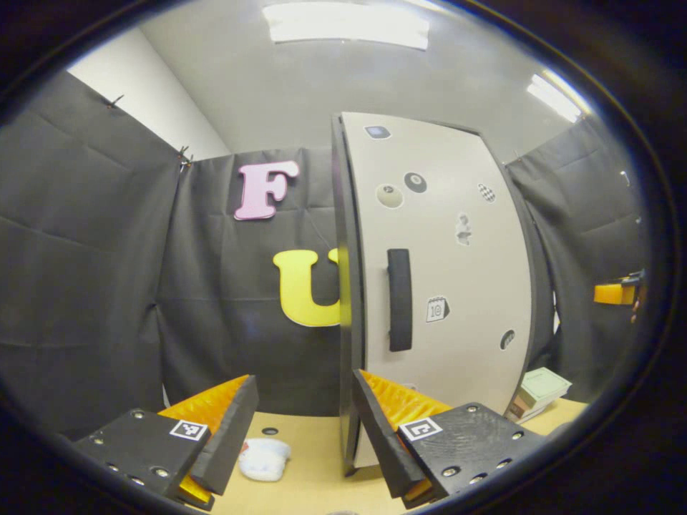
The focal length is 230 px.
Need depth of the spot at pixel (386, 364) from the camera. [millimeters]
290 millimeters
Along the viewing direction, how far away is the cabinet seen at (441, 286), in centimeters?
32.4 centimeters
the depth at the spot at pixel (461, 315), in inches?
12.5 inches
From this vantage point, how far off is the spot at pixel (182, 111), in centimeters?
150.3 centimeters
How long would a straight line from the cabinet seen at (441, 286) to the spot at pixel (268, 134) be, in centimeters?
317.9 centimeters
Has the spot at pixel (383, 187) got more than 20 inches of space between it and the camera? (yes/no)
no
